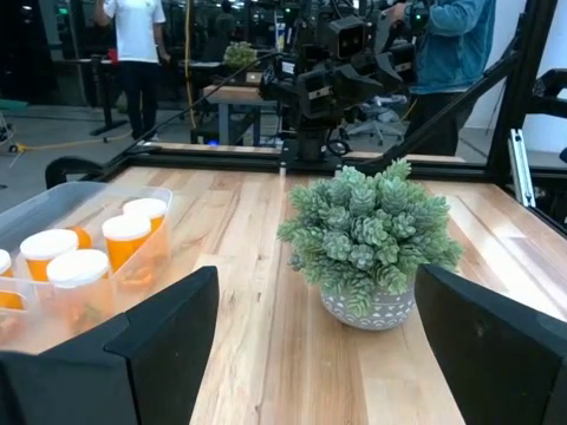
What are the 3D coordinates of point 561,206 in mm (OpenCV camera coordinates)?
(532, -12, 720)

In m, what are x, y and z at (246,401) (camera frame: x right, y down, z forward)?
(-0.026, 0.135, 0.269)

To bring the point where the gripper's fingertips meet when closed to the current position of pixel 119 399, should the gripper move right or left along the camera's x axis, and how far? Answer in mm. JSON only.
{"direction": "left", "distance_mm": 36}

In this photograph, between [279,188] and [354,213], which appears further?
[279,188]

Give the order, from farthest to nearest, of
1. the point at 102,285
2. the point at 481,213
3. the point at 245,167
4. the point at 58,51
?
the point at 58,51 → the point at 245,167 → the point at 481,213 → the point at 102,285

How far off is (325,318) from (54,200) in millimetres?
352

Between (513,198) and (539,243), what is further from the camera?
(513,198)

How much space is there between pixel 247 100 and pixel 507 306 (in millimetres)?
1904

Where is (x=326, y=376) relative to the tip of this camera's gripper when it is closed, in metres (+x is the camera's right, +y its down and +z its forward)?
(0.022, 0.106, 0.184)

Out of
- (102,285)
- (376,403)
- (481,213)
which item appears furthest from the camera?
(481,213)

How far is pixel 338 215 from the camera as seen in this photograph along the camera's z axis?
30.6cm

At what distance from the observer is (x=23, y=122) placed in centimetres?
414.5

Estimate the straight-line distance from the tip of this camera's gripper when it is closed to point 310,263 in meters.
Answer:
0.212

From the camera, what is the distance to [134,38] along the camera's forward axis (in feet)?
10.311

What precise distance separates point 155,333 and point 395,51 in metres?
0.578

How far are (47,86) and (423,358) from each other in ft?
16.652

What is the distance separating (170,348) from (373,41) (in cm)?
58.2

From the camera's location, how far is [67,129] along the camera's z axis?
3.970 m

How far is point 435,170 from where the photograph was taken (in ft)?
2.423

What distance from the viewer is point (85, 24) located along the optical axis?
3.929 m

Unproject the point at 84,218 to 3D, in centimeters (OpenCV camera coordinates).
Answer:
(-26.6, 0.9, 51.0)

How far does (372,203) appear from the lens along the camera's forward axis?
11.89 inches

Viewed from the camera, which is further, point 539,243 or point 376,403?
point 539,243

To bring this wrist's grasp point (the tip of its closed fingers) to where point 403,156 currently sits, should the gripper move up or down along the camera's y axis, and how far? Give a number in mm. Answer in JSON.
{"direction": "up", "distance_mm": 128}

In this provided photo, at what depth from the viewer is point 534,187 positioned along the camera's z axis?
70.3cm

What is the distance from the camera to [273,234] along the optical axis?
516mm

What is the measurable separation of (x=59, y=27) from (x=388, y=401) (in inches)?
193.49
